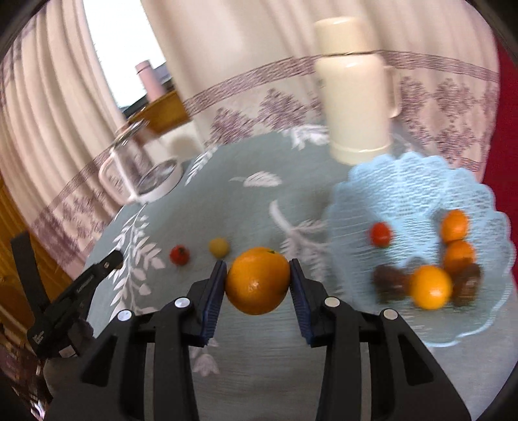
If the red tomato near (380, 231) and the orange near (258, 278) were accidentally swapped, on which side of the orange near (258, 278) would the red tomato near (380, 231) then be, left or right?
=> Left
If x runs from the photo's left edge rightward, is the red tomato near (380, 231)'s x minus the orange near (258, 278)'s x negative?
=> No
